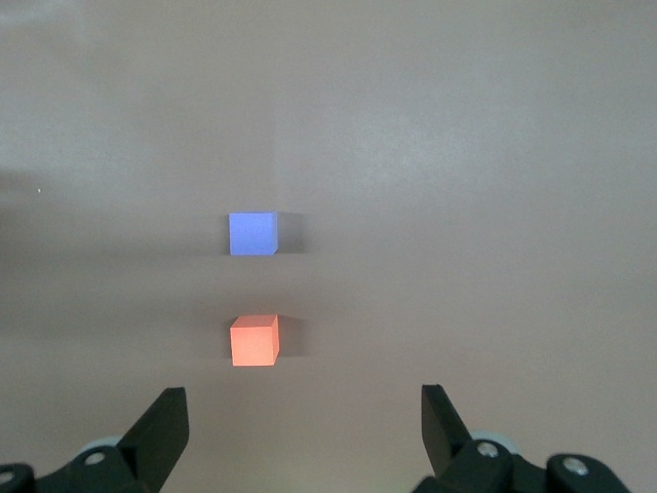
> What's the length of the vector from pixel (606, 164) to pixel (361, 339)? Give it in meters.
roughly 0.461m
> How long would a straight line from pixel (325, 53) to pixel (503, 23) be? Give it in meters.
roughly 0.261m
> What's the range from the camera to pixel (503, 23)? Give it in meters.
roughly 0.570m
> From this vantage point, how far off is pixel (72, 152)? Give it in meters.
roughly 0.611m
> Could you estimate how far pixel (606, 164) is from the camera? Give it in meters.
roughly 0.596m
> camera to pixel (597, 272) distance pls
Give it in meters.
roughly 0.621m
